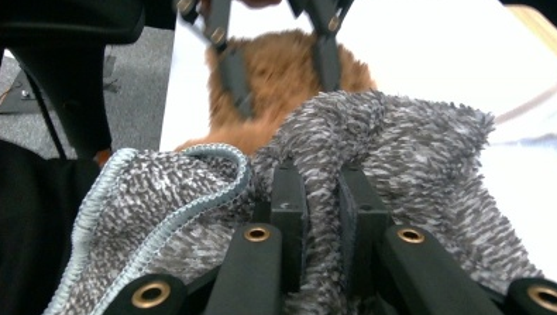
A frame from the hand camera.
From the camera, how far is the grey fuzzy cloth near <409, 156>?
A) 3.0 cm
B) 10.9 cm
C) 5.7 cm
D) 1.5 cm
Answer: B
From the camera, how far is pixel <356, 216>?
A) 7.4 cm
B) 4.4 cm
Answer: A
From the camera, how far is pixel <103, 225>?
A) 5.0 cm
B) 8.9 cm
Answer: B
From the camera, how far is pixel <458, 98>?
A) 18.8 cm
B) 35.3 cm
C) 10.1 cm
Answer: B
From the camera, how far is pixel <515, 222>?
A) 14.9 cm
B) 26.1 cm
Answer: B
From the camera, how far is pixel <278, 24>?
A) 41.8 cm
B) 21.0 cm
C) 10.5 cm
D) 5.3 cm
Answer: A
